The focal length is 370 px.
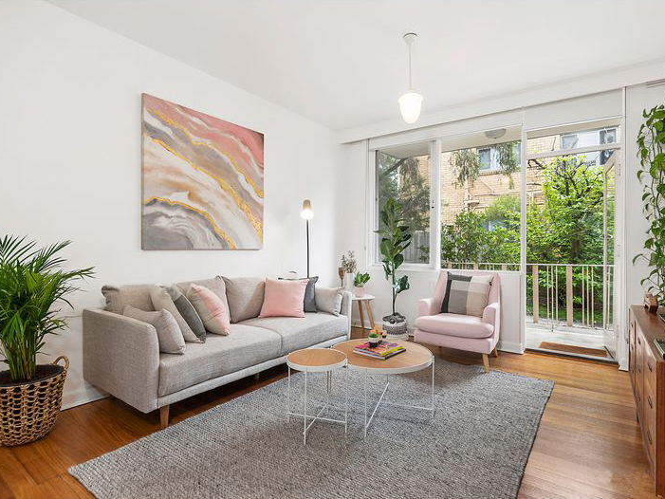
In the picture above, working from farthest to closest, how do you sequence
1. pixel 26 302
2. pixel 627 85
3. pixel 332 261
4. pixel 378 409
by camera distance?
pixel 332 261
pixel 627 85
pixel 378 409
pixel 26 302

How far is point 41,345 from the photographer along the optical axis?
232 centimetres

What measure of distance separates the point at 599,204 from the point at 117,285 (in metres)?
6.17

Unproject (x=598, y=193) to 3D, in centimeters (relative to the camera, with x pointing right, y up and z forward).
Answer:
(391, 83, 535)

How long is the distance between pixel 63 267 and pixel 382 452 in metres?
2.45

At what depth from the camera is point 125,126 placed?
301 cm

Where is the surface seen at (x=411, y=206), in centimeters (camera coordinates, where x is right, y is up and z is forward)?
(106, 58, 497)

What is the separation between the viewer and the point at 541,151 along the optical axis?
3.99m

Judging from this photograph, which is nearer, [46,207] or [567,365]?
[46,207]

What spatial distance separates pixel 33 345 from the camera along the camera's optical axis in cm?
225

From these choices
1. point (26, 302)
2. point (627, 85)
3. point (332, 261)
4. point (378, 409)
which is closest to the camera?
point (26, 302)

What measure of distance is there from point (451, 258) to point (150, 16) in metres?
3.86

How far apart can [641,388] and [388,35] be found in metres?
2.89

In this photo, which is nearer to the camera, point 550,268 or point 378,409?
point 378,409

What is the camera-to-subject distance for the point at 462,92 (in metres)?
3.91

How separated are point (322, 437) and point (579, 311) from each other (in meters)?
5.03

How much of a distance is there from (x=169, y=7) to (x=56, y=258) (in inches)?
74.8

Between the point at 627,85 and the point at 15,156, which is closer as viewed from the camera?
the point at 15,156

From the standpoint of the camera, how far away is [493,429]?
7.52 feet

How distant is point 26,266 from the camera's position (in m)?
2.25

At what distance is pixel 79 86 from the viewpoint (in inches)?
108

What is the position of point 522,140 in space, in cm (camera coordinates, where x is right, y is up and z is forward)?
(208, 119, 401)

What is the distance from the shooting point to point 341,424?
2386mm
